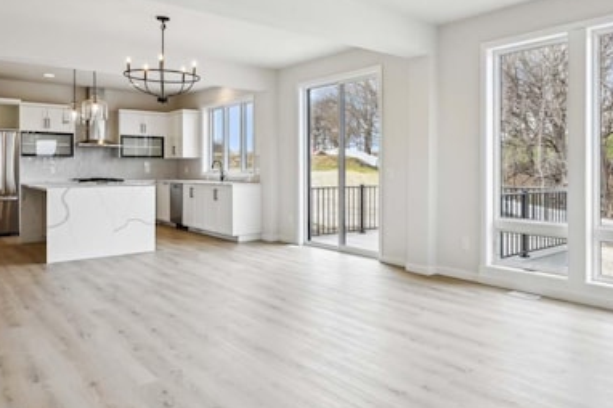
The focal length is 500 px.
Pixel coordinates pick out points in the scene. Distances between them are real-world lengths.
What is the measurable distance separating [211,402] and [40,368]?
1.18 m

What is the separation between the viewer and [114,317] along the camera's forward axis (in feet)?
13.9

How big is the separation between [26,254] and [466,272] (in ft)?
18.8

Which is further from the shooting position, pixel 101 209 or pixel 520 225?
pixel 101 209

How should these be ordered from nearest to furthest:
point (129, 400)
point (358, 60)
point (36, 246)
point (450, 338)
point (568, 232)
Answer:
1. point (129, 400)
2. point (450, 338)
3. point (568, 232)
4. point (358, 60)
5. point (36, 246)

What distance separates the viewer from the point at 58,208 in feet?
22.0

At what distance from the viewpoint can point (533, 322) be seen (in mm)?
3614

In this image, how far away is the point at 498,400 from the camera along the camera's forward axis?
8.03 ft

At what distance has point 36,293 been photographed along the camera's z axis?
203 inches

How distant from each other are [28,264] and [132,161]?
4.61 meters

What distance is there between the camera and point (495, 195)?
485 centimetres

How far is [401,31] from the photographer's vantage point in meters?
4.87

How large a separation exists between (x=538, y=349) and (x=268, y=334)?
5.90 feet

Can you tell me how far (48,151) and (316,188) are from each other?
5.22 m

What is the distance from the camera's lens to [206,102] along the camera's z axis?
395 inches

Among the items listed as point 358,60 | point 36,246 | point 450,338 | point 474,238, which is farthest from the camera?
point 36,246

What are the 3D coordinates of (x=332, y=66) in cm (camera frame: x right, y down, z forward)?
(38, -187, 677)

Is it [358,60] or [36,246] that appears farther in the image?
[36,246]

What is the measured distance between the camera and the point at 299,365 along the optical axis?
3.07 m

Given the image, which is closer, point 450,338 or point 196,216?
point 450,338

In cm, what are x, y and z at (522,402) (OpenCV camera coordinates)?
(106, 97, 241)

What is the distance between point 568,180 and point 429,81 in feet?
6.05

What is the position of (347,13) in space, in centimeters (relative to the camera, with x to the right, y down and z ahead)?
(38, -172, 445)
